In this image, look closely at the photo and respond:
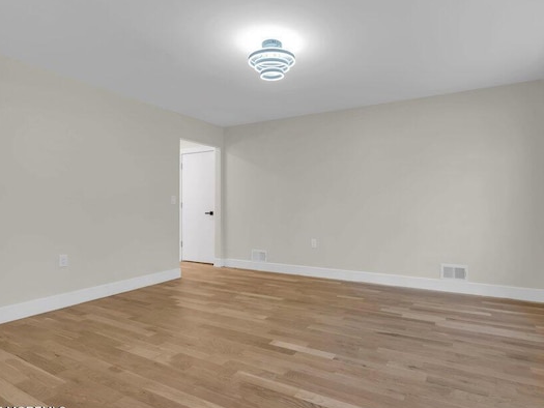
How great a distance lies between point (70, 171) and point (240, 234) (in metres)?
2.65

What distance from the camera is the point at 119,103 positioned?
4.18 metres

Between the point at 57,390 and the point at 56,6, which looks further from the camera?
the point at 56,6

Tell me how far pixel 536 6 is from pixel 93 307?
464cm

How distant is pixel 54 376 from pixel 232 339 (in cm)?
114

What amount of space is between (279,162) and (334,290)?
221cm

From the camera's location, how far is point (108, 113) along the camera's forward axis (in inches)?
160

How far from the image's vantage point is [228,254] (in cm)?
571

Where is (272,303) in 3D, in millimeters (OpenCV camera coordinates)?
(8, 1080, 3519)

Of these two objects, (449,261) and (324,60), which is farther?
(449,261)

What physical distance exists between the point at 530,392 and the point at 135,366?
2385 millimetres

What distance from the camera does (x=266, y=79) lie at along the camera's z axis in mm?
3040

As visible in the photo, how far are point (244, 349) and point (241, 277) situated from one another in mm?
2498

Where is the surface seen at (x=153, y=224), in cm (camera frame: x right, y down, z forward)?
(-159, 28, 457)

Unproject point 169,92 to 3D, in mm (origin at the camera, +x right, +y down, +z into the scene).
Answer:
(-1221, -1336, 4065)

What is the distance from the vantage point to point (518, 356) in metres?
2.15

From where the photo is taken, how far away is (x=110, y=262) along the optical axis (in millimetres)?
4048

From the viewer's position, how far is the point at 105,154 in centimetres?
402

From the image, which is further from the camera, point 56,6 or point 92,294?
point 92,294

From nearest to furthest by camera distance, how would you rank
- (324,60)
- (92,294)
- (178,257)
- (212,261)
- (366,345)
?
(366,345) < (324,60) < (92,294) < (178,257) < (212,261)

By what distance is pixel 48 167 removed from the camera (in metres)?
3.50

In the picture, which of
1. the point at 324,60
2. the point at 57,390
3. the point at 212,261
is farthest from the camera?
the point at 212,261

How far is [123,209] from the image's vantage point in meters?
4.20
